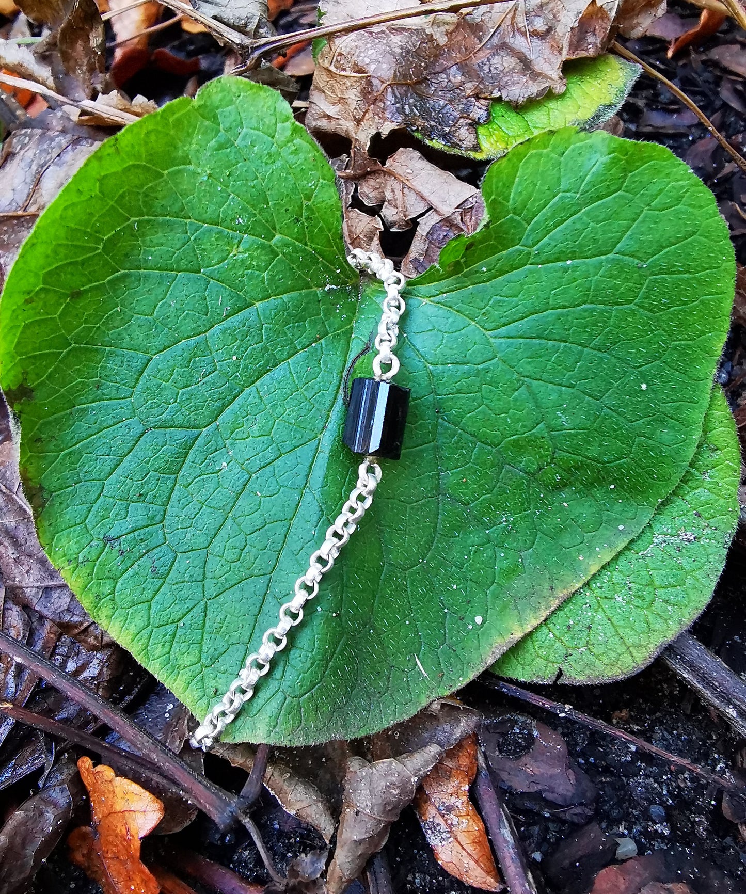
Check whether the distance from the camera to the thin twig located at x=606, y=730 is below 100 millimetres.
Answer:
No.
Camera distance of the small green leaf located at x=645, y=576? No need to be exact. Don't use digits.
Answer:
One hundred sixty-one millimetres.
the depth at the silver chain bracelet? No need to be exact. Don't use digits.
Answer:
One hundred forty-five millimetres.
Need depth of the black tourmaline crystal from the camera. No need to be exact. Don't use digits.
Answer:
One hundred forty-four millimetres.
